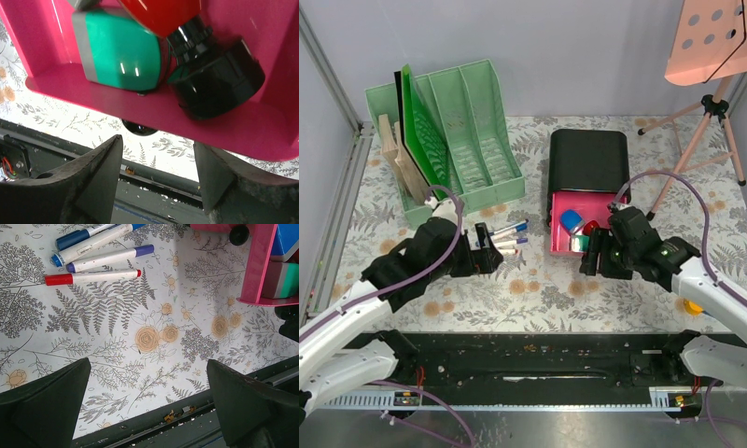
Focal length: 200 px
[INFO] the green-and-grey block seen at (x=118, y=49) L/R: Left
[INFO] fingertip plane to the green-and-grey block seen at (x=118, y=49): 13 mm
